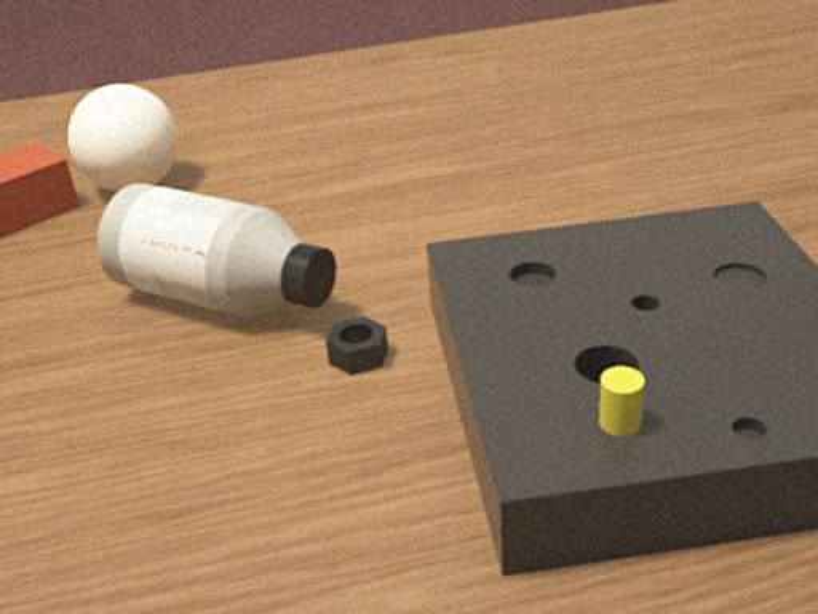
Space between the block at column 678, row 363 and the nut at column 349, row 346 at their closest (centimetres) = 2.5
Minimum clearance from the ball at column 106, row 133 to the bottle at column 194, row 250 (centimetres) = 7.1
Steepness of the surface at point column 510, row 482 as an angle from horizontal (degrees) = 0
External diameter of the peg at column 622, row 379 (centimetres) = 1.5
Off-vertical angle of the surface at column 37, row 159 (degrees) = 89
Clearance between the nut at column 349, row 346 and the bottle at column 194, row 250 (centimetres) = 1.5
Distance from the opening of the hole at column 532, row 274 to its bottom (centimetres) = 0.6
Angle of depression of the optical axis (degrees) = 34
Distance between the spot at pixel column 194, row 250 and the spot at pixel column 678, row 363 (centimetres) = 23.3
